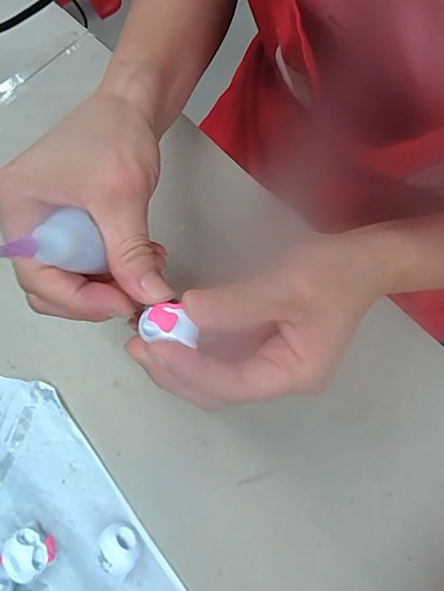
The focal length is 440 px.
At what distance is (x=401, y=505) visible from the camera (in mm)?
274

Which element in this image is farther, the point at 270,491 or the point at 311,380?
the point at 270,491

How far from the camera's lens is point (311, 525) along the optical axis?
0.280m

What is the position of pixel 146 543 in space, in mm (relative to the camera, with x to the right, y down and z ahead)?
(-42, 145, 290)

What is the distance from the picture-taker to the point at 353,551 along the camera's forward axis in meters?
0.275

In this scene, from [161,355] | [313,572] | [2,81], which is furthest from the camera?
[2,81]

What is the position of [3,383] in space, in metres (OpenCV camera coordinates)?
(-0.140, 0.054, 0.312)

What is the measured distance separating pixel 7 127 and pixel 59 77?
5.8 cm

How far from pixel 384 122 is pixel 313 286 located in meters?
0.126

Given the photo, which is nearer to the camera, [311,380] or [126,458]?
[311,380]

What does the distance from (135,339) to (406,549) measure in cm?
21.1

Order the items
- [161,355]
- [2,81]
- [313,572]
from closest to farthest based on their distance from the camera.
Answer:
[161,355] → [313,572] → [2,81]

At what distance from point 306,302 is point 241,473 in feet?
0.478

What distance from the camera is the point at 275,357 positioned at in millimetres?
205

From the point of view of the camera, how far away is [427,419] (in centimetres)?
27.9

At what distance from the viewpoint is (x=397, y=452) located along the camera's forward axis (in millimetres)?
279

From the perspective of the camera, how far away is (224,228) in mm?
247

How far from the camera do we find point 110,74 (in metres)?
0.224

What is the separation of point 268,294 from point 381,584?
0.650ft

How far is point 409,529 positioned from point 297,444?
0.081 metres

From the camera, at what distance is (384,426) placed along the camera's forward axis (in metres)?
0.283

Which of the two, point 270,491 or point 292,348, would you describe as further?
point 270,491

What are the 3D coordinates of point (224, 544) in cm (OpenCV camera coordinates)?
(0.4, 14.7, 28.7)
